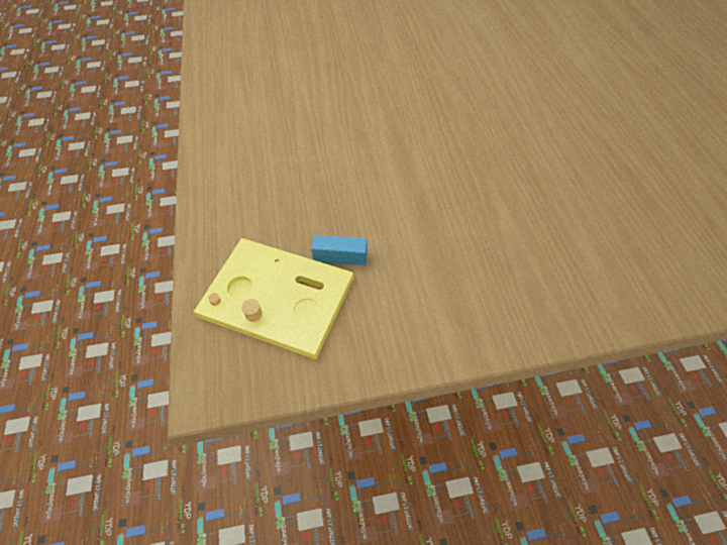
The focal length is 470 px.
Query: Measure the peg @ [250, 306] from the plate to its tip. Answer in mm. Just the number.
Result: 16
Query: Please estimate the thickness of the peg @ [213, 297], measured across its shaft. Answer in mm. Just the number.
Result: 11
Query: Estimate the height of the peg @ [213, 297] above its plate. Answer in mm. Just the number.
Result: 8
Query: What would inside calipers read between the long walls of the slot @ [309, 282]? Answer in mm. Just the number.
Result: 10
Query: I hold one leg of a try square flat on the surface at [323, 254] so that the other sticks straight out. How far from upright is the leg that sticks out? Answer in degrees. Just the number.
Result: 89
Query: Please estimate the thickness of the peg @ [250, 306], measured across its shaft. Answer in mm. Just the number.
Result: 18
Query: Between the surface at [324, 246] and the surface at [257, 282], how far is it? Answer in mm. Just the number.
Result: 80
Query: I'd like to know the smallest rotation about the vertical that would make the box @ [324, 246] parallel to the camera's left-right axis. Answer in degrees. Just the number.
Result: 6
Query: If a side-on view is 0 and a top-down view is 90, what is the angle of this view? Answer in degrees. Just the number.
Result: 57
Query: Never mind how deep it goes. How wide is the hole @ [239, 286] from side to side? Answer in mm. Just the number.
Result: 27
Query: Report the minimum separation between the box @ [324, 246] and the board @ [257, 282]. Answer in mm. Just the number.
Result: 5
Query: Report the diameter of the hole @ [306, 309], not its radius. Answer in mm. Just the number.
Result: 26
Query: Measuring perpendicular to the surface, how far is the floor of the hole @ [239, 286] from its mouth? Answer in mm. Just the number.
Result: 8
